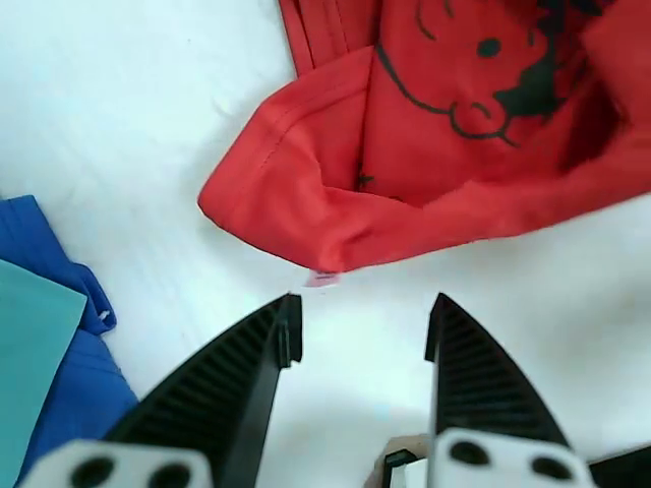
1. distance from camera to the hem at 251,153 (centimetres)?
23 cm
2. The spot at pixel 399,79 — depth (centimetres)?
23 cm
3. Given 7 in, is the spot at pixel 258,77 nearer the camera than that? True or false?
false
